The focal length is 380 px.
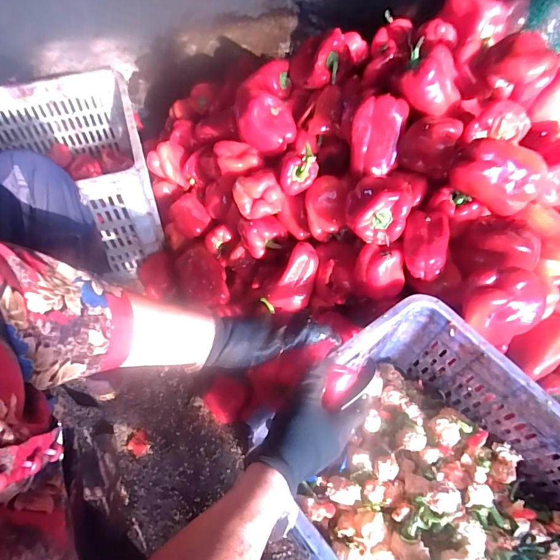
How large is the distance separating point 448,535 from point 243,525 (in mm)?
377

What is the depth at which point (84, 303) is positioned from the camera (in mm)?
312

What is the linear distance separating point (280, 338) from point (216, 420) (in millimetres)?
373

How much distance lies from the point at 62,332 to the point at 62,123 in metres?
0.773

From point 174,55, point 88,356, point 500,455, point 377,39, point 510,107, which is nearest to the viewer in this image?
point 88,356

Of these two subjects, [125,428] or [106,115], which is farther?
[106,115]

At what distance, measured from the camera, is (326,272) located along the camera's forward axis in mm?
662

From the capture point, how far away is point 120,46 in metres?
1.473

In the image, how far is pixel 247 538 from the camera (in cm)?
26.2

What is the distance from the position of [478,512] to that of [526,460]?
4.61 inches

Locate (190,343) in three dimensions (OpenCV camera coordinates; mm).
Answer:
(-97, 71, 393)

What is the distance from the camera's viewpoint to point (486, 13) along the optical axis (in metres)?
0.705

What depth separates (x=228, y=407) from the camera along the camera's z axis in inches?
26.23

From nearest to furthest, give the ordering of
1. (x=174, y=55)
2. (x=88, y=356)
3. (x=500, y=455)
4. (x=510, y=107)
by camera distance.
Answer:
1. (x=88, y=356)
2. (x=500, y=455)
3. (x=510, y=107)
4. (x=174, y=55)

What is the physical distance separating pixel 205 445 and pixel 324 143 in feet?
2.043

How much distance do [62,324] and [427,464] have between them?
52.8 centimetres

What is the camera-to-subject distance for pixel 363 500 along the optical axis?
1.633 ft

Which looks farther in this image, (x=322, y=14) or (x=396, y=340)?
(x=322, y=14)

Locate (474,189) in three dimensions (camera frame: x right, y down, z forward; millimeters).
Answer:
(270, -119, 579)

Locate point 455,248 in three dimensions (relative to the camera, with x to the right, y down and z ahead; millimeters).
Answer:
(276, -42, 639)

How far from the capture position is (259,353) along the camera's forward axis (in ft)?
1.360

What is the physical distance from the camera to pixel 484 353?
20.81 inches

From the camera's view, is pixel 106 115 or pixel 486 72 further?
pixel 106 115
